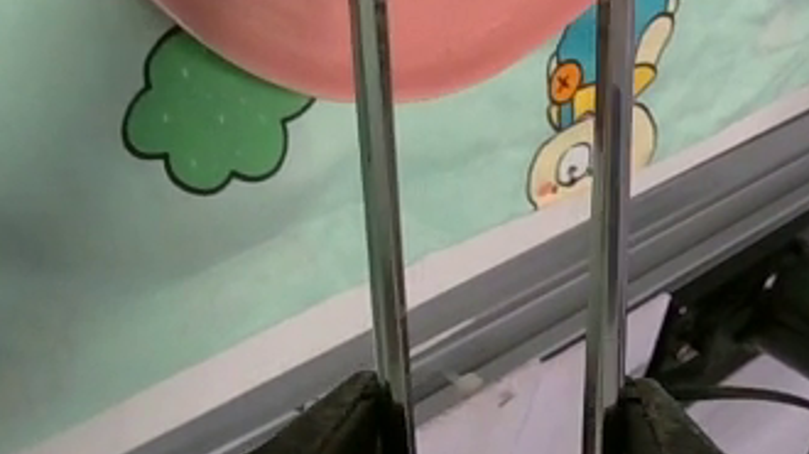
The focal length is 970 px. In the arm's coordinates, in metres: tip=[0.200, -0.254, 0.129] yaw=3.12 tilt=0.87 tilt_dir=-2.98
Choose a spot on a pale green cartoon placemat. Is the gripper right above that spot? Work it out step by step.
Pale green cartoon placemat: pixel (42, 207)
Where the gripper would land: (116, 135)
Gap right in the image ≈ -0.020 m
Gap up in the image ≈ -0.008 m
Image right, in the arm's axes = (cos(yaw), sin(yaw)) = (cos(3.12), sin(3.12)) = (-1.000, 0.022)
Image up, in the arm's axes = (-sin(yaw), cos(yaw)) = (-0.022, -1.000)
Move = gap right · image right + gap up · image up = -0.020 · (-1.000, 0.022) + (-0.008) · (-0.022, -1.000) = (0.020, 0.008) m
New position = tip + move = (0.200, -0.254) + (0.020, 0.008) = (0.220, -0.246) m
Length of the move = √(0.020² + 0.008²) = 0.022 m
Lined up (within 0.02 m)? 0.022 ≥ 0.02, so no
